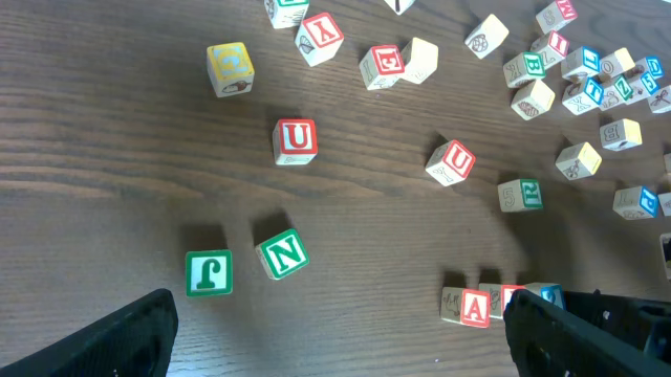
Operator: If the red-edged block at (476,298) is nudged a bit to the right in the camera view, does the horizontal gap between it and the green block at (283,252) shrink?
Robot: no
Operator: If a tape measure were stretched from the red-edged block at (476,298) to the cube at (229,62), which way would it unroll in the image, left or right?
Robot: left
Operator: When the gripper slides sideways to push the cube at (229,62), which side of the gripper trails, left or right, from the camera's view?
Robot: right
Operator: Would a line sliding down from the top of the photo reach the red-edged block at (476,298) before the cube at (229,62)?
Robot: no
